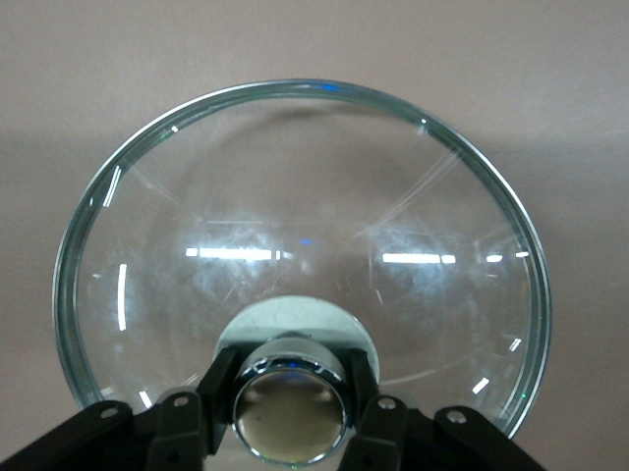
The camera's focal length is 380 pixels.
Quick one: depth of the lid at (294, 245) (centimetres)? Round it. It's roughly 24 cm from the lens.
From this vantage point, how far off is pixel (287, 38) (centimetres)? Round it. About 21 cm from the camera.
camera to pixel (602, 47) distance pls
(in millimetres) Approximately 208 mm.
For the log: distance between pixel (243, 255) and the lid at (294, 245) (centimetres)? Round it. The distance is about 3 cm.
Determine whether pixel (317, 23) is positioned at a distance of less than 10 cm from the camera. no
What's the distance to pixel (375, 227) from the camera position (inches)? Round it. It's roughly 9 in from the lens.
